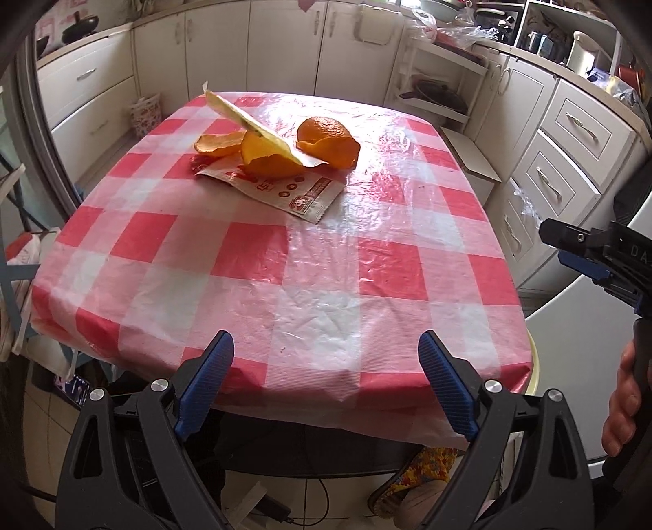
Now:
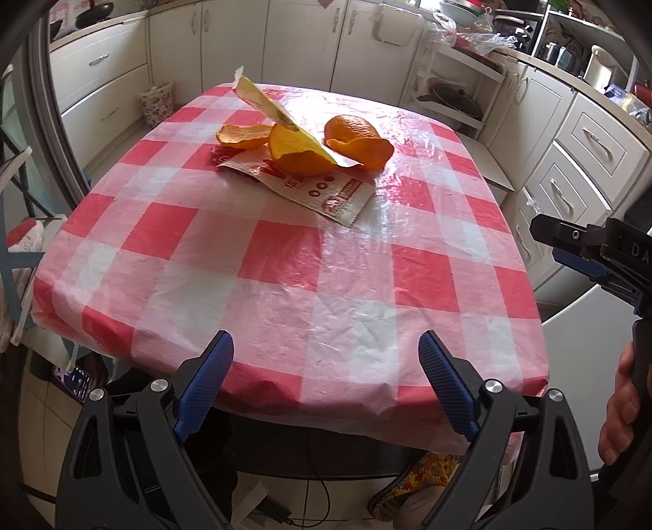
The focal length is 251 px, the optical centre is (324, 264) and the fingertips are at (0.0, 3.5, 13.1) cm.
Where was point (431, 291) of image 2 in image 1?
[398, 281]
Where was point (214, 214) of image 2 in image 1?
[191, 219]
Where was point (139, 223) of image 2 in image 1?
[125, 231]
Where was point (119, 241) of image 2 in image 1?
[108, 248]
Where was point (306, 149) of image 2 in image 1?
[273, 153]
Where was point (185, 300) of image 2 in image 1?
[164, 298]
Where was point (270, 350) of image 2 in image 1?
[237, 340]
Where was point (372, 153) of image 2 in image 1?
[337, 151]
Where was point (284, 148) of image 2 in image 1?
[255, 153]
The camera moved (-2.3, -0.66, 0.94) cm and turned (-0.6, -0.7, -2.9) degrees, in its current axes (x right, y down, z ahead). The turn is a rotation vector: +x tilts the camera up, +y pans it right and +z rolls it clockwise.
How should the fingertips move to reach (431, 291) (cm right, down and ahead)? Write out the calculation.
Same point in image 1: (398, 281)
Lens distortion: too large to triangulate
Estimated depth ≈ 17.7 cm
Right of the camera ≈ 8.1 cm
Down from the camera ≈ 2.0 cm
Offset = (right, down, depth) − fingertips = (8.1, 2.0, 17.7) − (0.0, 3.5, 13.1) = (8.1, -1.5, 4.6) cm
Between the fingers? no
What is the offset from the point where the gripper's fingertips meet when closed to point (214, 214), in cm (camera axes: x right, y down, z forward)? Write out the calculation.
Same point in image 1: (191, 219)
Lens distortion: too large to triangulate
Estimated depth ≈ 18.9 cm
Right of the camera ≈ -9.0 cm
Down from the camera ≈ -4.1 cm
Offset = (right, down, depth) − fingertips = (-9.0, -4.1, 18.9) − (0.0, 3.5, 13.1) = (-9.0, -7.6, 5.8) cm
Between the fingers? no
